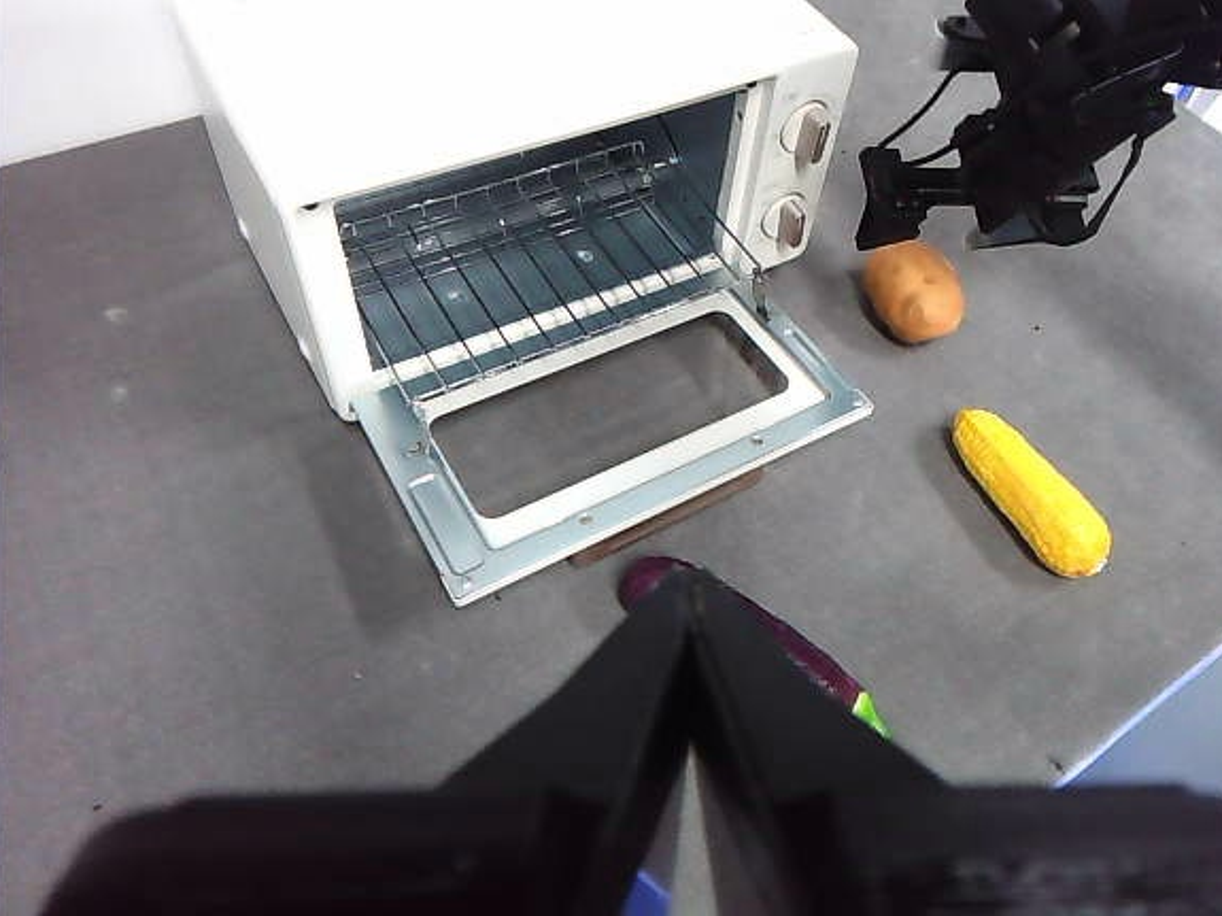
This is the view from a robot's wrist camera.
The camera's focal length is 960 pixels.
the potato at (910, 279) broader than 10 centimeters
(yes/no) No.
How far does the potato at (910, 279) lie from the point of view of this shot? I'd estimate 692 millimeters.
